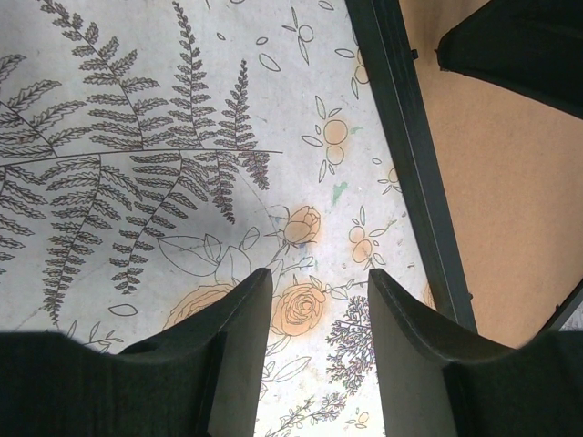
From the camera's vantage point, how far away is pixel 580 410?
29mm

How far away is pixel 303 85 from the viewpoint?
161mm

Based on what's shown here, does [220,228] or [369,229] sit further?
[369,229]

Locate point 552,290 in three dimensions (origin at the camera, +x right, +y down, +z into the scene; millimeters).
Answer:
(208, 58, 291)

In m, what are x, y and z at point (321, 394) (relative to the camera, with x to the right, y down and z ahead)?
(0.016, 0.091, 0.201)

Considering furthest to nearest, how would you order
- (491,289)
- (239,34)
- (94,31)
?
(491,289) > (239,34) > (94,31)

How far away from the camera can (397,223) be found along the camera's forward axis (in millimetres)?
204

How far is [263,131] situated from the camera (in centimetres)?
15.7

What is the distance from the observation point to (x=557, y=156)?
25.7cm

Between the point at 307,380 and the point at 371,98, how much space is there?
0.140 m

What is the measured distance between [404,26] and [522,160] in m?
0.130

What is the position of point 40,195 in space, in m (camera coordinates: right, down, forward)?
(-0.076, -0.007, 0.126)

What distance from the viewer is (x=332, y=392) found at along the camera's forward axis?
0.673 feet

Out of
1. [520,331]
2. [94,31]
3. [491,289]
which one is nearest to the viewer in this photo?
[94,31]

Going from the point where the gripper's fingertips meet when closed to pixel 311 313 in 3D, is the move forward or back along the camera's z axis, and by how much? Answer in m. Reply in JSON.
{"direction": "forward", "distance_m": 0.039}

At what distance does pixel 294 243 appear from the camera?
0.572ft

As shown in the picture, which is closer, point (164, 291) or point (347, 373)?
point (164, 291)

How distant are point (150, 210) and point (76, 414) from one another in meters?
0.110

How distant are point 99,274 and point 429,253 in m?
0.160

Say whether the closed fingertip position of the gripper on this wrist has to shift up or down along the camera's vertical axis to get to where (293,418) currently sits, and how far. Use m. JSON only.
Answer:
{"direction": "down", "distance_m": 0.080}

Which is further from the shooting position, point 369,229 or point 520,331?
point 520,331

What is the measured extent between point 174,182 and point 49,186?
3.7cm

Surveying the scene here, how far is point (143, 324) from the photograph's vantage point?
0.488 feet

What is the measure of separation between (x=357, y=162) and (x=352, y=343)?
9.5 cm

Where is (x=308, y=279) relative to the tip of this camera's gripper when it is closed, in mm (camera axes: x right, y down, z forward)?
(-3, 8, 33)

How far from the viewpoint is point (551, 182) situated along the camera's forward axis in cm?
25.9

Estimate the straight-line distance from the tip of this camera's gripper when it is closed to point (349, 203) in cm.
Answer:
4.8
